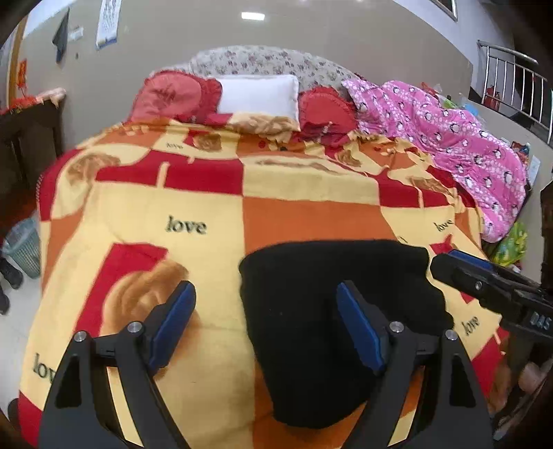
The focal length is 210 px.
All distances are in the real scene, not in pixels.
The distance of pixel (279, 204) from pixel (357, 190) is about 14.6 cm.
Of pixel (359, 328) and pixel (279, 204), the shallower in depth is pixel (359, 328).
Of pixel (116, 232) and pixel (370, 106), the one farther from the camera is pixel (370, 106).
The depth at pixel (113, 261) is 20.1 cm.
